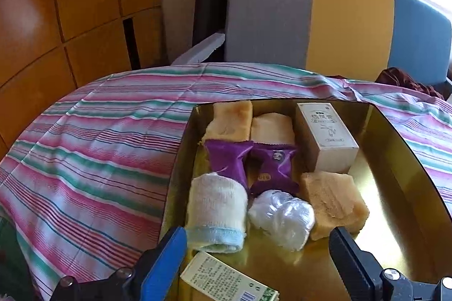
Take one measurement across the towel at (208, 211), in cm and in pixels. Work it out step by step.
Real size ≈ 5.3 cm
Endpoints: (186, 210), (245, 214)
Size in the image = √((245 - 186)² + (214 - 210)²) = 59 px
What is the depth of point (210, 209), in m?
0.181
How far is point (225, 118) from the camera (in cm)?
27.6
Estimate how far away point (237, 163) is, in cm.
22.8
